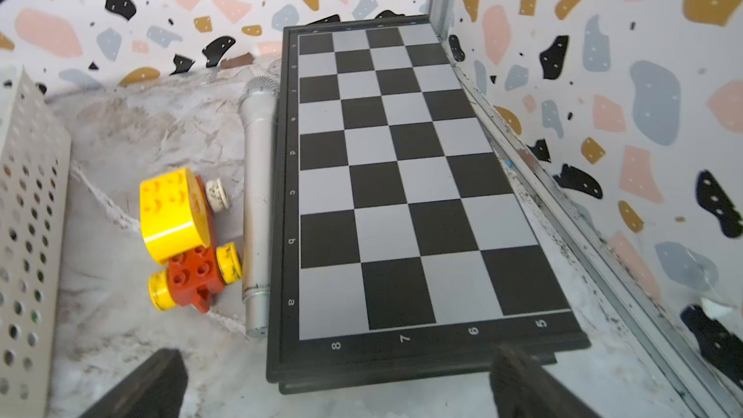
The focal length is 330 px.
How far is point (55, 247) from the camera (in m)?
0.266
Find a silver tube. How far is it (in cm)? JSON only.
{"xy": [260, 95], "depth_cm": 31.5}
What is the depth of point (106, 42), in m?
0.411
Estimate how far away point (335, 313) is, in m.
0.197
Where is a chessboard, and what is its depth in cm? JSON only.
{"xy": [412, 273], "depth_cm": 20.9}
